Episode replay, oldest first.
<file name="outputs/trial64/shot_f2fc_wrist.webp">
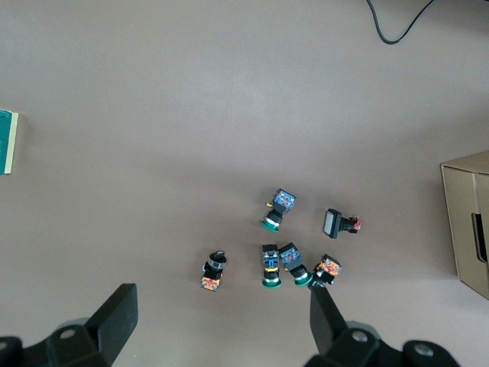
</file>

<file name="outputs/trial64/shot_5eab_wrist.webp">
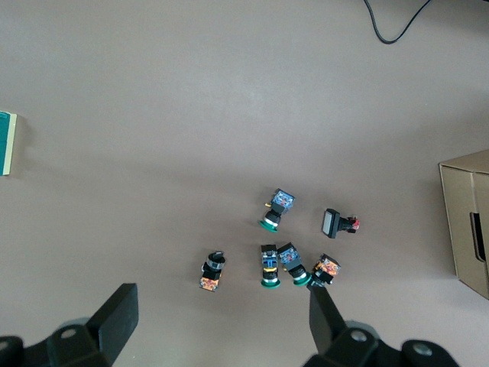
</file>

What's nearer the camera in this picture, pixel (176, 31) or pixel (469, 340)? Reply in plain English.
Of the two, pixel (176, 31) and pixel (469, 340), the one nearest the camera is pixel (176, 31).
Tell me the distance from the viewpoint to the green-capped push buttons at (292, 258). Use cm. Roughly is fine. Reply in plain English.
The green-capped push buttons at (292, 258) are at a depth of 56 centimeters.
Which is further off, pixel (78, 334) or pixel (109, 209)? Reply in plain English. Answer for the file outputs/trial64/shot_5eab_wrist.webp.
Depth comparison of pixel (78, 334) and pixel (109, 209): the farther is pixel (109, 209).
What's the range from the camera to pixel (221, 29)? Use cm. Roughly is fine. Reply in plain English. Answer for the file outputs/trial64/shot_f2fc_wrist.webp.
The distance between the camera and pixel (221, 29) comes out to 52 centimeters.
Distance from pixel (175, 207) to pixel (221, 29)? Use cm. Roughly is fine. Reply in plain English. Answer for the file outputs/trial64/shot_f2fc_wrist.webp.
As the crow flies, pixel (221, 29) to pixel (175, 207) is 34 centimeters.
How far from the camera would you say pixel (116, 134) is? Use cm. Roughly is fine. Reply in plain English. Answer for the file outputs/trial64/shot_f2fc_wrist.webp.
The range from the camera to pixel (116, 134) is 55 centimeters.
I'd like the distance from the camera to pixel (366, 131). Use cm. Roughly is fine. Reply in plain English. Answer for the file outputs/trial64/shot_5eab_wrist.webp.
The camera sees pixel (366, 131) at a depth of 55 centimeters.
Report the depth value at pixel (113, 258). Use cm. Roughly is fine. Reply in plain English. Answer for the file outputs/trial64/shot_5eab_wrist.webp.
Along the camera's viewing axis, pixel (113, 258) is 60 centimeters out.
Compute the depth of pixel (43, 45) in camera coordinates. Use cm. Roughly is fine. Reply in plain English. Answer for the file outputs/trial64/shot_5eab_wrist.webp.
Relative to the camera, pixel (43, 45) sits at a depth of 53 centimeters.
